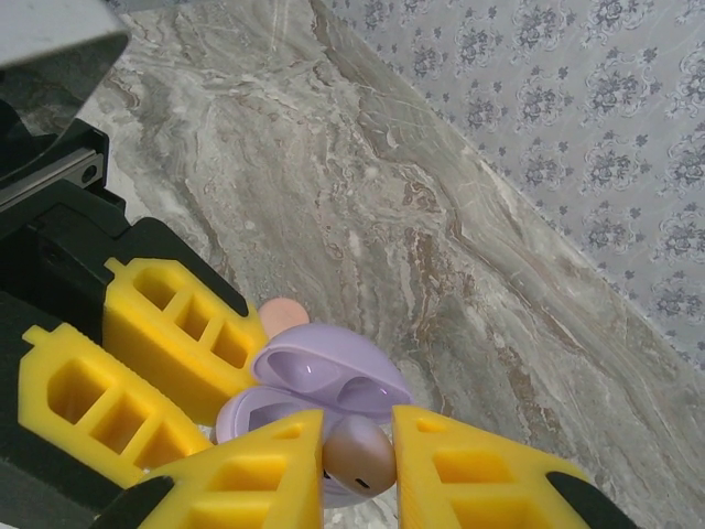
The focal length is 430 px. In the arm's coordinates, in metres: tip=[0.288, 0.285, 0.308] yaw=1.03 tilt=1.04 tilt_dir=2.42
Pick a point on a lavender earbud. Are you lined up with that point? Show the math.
Lavender earbud: at (360, 460)
Going straight down, the gripper lands at: (358, 427)
Offset right in the picture ≈ 0.000 m
Offset up in the picture ≈ -0.007 m
Picture right, in the arm's axes = (cos(yaw), sin(yaw)) = (cos(1.03), sin(1.03)) = (0.515, 0.857)
Picture up, in the arm's axes = (-sin(yaw), cos(yaw)) = (-0.857, 0.515)
Move = offset right * picture right + offset up * picture up = 0.000 * (0.515, 0.857) + (-0.007) * (-0.857, 0.515) = (0.006, -0.004) m
Goal = tip + move = (0.288, 0.285) + (0.006, -0.004) = (0.294, 0.281) m
Length of the move = sqrt(0.006^2 + (-0.004)^2) = 0.007 m
Lined up (within 0.02 m)? 0.007 < 0.02, so yes
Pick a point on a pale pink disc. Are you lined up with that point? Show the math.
Pale pink disc: at (284, 315)
Going straight down, the gripper lands at: (358, 427)
Offset right in the picture ≈ 0.009 m, after correcting for the viewing angle (in raw pixels, the point is left of the landing spot)
Offset up in the picture ≈ 0.154 m
Picture right, in the arm's axes = (cos(yaw), sin(yaw)) = (cos(1.03), sin(1.03)) = (0.515, 0.857)
Picture up, in the arm's axes = (-sin(yaw), cos(yaw)) = (-0.857, 0.515)
Move = offset right * picture right + offset up * picture up = 0.009 * (0.515, 0.857) + 0.154 * (-0.857, 0.515) = (-0.127, 0.087) m
Goal = tip + move = (0.288, 0.285) + (-0.127, 0.087) = (0.161, 0.372) m
Length of the move = sqrt((-0.127)^2 + 0.087^2) = 0.154 m
Lined up (within 0.02 m)? 0.154 >= 0.02, so no
